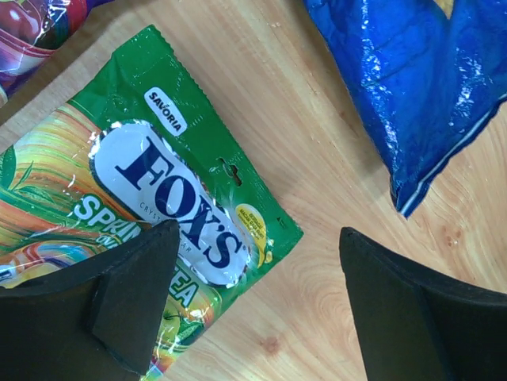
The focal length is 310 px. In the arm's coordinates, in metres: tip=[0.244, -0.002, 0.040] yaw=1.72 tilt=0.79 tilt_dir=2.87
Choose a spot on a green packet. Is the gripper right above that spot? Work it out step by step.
Green packet: at (138, 152)
Going straight down, the gripper lands at: (246, 223)
Offset right in the image: about -0.052 m
Offset up in the image: about 0.037 m
Image right, in the arm's axes = (cos(yaw), sin(yaw)) = (cos(1.72), sin(1.72)) = (-0.149, 0.989)
Image up, in the arm's axes = (-sin(yaw), cos(yaw)) = (-0.989, -0.149)
Move = offset right * image right + offset up * image up = -0.052 * (-0.149, 0.989) + 0.037 * (-0.989, -0.149) = (-0.029, -0.057) m
Goal = tip + move = (0.244, -0.002) + (-0.029, -0.057) = (0.215, -0.059) m
Length of the move = sqrt((-0.029)^2 + (-0.057)^2) = 0.064 m
Lined up (within 0.02 m)? 0.064 >= 0.02, so no
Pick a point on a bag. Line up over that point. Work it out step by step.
Bag: at (425, 73)
Going straight down, the gripper lands at: (246, 223)
Offset right in the image: about 0.086 m
Offset up in the image: about 0.078 m
Image right, in the arm's axes = (cos(yaw), sin(yaw)) = (cos(1.72), sin(1.72)) = (-0.149, 0.989)
Image up, in the arm's axes = (-sin(yaw), cos(yaw)) = (-0.989, -0.149)
Move = offset right * image right + offset up * image up = 0.086 * (-0.149, 0.989) + 0.078 * (-0.989, -0.149) = (-0.090, 0.073) m
Goal = tip + move = (0.244, -0.002) + (-0.090, 0.073) = (0.154, 0.071) m
Length of the move = sqrt((-0.090)^2 + 0.073^2) = 0.116 m
Lined up already (within 0.02 m)? 0.116 >= 0.02, so no
